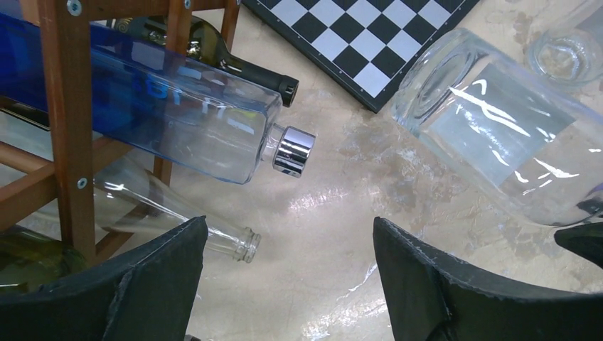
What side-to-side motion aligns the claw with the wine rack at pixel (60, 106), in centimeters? 12.2 to the left
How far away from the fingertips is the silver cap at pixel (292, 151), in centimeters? 7.4
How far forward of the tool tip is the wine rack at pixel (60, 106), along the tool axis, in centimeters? 5.3
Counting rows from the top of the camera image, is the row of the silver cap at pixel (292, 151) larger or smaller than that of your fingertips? smaller
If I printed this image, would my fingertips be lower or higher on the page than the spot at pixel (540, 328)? higher
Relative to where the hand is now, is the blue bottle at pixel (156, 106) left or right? left
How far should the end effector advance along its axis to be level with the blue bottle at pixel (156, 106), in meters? 0.088
